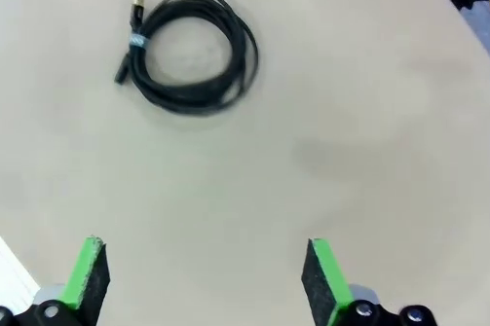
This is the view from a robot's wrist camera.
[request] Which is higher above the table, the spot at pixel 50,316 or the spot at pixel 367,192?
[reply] the spot at pixel 50,316
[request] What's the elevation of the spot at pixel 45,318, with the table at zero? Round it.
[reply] 11in
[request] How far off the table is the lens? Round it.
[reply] 14in
